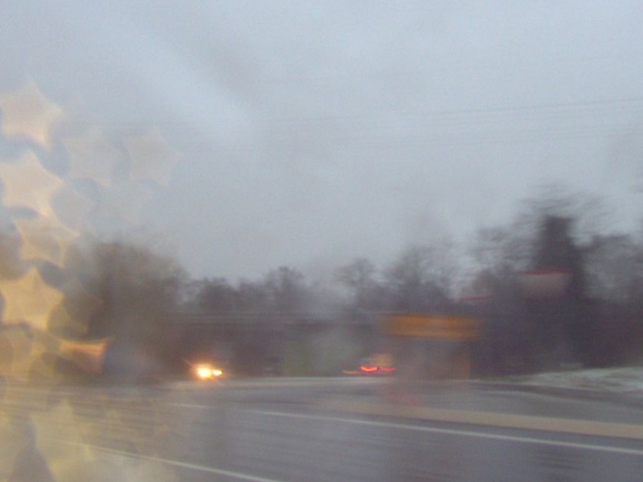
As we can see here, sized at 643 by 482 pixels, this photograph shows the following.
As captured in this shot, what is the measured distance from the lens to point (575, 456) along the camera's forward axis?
9269 mm

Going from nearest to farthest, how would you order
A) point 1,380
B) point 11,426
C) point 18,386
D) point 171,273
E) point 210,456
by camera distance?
point 11,426
point 210,456
point 18,386
point 1,380
point 171,273

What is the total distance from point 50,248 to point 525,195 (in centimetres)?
6262

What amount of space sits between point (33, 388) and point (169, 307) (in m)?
16.1

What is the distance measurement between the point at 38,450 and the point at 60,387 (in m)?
21.4

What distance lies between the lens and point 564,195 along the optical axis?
1554 centimetres

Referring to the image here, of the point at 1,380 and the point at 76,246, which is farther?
the point at 76,246

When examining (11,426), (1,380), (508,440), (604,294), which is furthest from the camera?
(1,380)

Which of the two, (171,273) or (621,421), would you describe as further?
(171,273)

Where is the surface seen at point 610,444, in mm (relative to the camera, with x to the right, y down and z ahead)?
(3998, 2726, 10122)

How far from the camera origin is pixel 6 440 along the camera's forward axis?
12.3 meters

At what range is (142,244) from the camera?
44067mm

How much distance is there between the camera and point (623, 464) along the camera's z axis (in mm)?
8641

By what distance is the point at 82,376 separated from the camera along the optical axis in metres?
37.1

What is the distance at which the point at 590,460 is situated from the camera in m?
9.15

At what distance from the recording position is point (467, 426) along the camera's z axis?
39.0 ft

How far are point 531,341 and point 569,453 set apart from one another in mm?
5421

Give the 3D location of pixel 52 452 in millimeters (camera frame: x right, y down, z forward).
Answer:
(-3748, 2895, 10869)

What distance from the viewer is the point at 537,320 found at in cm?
1558

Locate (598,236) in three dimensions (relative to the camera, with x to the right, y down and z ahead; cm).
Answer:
(561, -9, 1520)

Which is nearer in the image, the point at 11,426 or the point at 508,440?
the point at 508,440

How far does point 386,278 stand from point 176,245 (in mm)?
32831

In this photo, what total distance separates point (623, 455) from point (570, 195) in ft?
22.3
